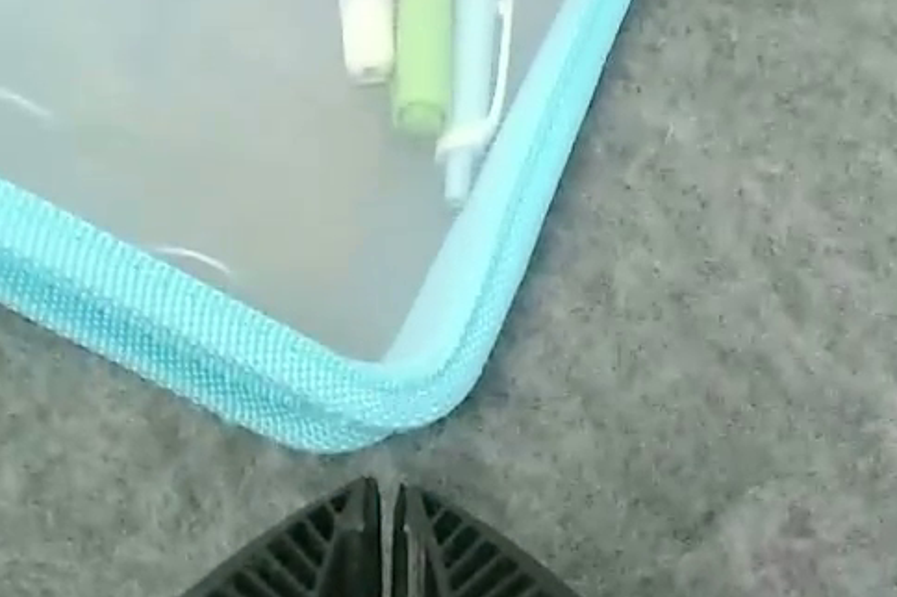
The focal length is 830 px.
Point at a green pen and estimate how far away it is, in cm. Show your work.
Position in the image: (423, 36)
Opposite edges: (395, 42), (451, 42)
Size in pixels = 451 − 395 = 56 px
Real size ≈ 1.3 cm
Distance = focal length × real size / size in pixels = 830 × 1.3 / 56 = 19.3 cm
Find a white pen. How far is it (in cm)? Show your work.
Position in the image: (364, 2)
Opposite edges: (340, 7), (393, 7)
Size in pixels = 393 − 340 = 53 px
Real size ≈ 1.2 cm
Distance = focal length × real size / size in pixels = 830 × 1.2 / 53 = 18.8 cm
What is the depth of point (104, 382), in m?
0.153
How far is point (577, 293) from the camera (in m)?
0.182
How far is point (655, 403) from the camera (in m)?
0.179
